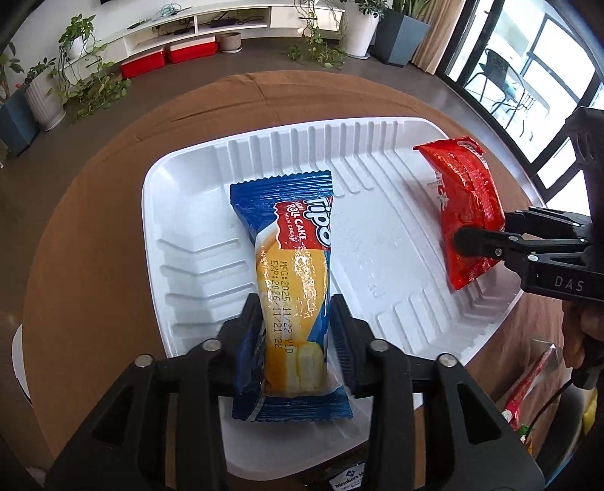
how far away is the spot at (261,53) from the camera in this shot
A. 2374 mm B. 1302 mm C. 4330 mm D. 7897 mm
B
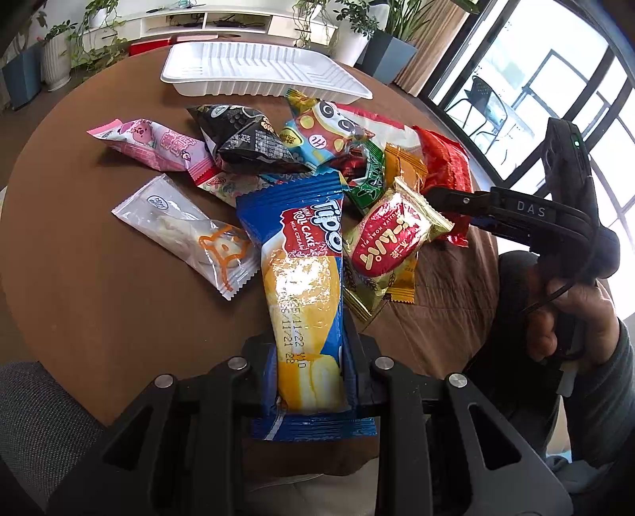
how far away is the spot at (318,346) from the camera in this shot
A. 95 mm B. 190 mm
A
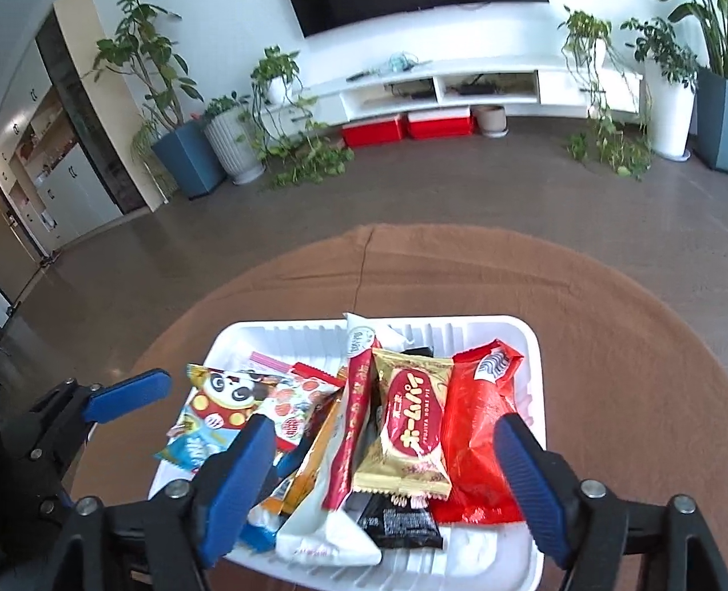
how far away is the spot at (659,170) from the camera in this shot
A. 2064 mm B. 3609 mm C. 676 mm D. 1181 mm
D
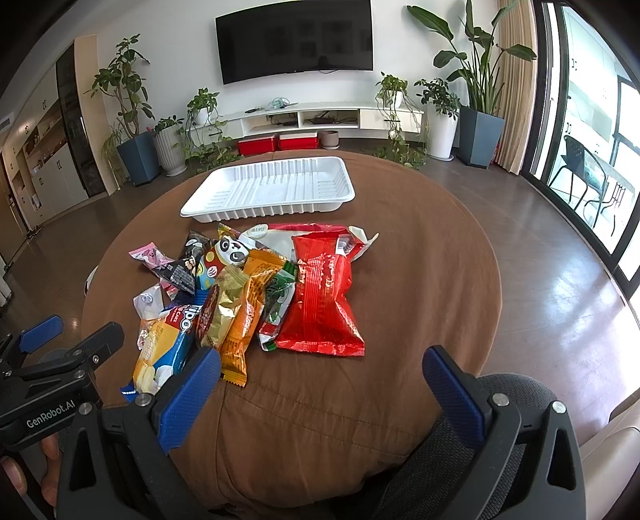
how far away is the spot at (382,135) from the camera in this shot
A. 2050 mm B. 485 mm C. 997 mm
A
